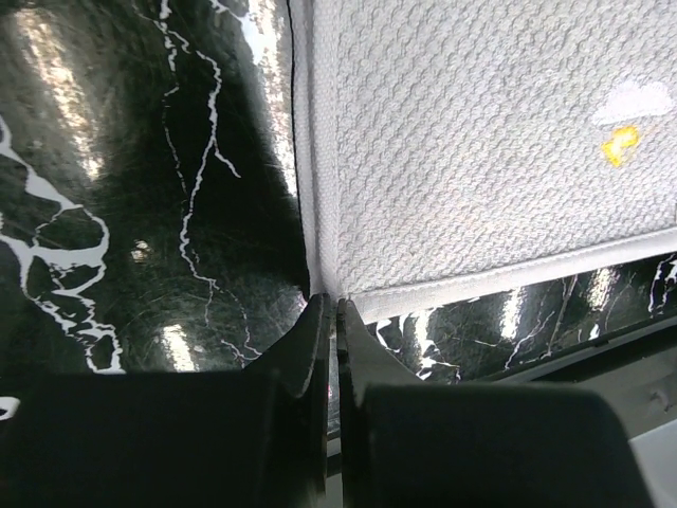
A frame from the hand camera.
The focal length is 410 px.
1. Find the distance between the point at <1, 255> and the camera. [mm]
The point at <1, 255> sits about 112 millimeters away.
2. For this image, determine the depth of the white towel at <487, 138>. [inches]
It's 5.5 inches away.
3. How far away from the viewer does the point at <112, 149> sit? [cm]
I'd say 10.7 centimeters.
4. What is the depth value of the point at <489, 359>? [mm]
Close to 221 millimeters.
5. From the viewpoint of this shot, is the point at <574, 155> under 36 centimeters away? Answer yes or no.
Yes.
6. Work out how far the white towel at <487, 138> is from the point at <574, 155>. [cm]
About 4.2 centimeters apart.
